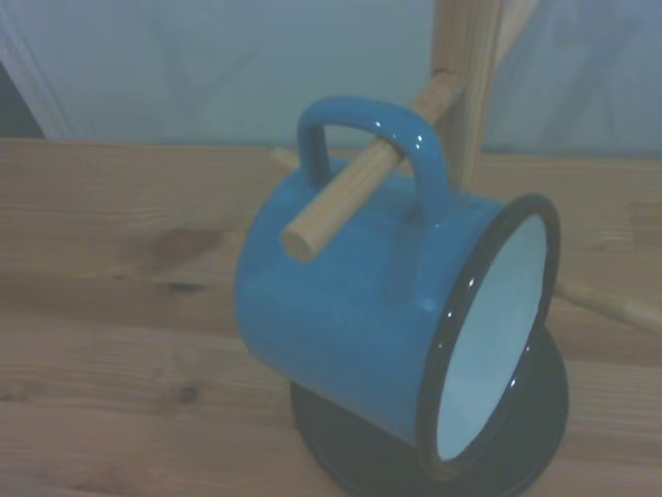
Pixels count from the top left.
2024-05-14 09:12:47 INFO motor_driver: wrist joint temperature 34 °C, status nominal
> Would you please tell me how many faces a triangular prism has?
Five faces
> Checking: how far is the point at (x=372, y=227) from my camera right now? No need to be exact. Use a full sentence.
From the lens, the point at (x=372, y=227) is about 0.18m away.
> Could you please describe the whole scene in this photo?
A blue mug with a dark rim and a pale interior hangs by its handle from a wooden peg on a stand. The stand has an upright wooden post and a dark round base, and it rests on a wood-grained surface. A pale, plain surface is visible in the background.
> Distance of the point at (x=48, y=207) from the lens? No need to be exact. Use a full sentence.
The estimated depth of the point at (x=48, y=207) from the camera is 0.49m.
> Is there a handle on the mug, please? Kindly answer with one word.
Yes
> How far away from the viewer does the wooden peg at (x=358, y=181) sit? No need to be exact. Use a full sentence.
The wooden peg at (x=358, y=181) has a depth from the camera of 0.14m.
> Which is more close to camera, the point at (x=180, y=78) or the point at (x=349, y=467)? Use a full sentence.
For the point at (x=180, y=78) versus the point at (x=349, y=467), closer to the camera is the point at (x=349, y=467).
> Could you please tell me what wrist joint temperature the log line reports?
34 °C
